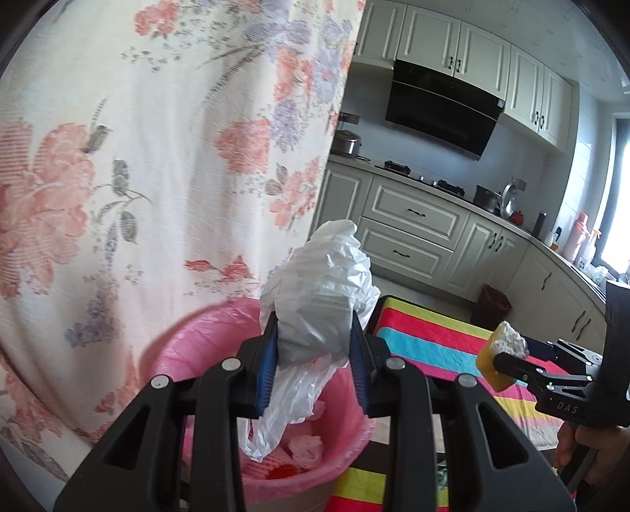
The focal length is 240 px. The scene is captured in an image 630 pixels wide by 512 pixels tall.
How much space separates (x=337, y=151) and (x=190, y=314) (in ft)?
5.91

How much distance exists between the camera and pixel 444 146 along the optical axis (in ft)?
5.68

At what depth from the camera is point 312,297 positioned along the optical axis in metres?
0.11

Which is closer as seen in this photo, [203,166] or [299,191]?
[203,166]

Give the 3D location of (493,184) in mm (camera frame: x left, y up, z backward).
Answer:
(-1625, 671, -1669)

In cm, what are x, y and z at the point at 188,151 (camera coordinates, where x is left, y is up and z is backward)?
(11.8, 10.2, -19.1)

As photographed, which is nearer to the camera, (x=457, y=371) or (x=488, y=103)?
(x=457, y=371)

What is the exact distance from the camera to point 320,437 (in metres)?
0.27

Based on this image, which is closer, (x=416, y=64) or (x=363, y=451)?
(x=363, y=451)

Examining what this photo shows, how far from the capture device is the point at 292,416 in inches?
4.63

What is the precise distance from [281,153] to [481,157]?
83.97 inches

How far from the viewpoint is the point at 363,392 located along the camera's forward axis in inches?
2.90

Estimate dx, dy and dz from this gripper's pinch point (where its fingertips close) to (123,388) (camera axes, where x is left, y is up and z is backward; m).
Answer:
(0.164, -0.077, -0.009)

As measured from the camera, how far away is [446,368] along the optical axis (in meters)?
0.37

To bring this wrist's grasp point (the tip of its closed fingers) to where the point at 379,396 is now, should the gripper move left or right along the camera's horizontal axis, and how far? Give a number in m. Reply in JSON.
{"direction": "right", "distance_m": 0.022}

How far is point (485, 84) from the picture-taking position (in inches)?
44.42

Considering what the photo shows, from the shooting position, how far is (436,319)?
50.3 centimetres

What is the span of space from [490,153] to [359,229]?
56.59 inches

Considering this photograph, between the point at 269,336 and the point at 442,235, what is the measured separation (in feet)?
5.73

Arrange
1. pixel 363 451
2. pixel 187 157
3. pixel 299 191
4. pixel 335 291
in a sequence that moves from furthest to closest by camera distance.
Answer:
pixel 299 191 → pixel 363 451 → pixel 187 157 → pixel 335 291

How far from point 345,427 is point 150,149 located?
34.8 centimetres

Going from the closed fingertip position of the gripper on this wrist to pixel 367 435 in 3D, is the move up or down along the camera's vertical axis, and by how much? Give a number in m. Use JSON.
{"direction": "down", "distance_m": 0.134}

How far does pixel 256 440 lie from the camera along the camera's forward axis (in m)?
0.10

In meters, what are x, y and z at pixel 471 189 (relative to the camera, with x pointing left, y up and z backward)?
(-1.398, 0.622, -1.763)

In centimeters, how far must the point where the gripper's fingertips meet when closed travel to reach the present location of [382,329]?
35.5

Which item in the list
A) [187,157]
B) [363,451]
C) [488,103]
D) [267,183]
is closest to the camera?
[187,157]

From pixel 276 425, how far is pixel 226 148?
0.24 m
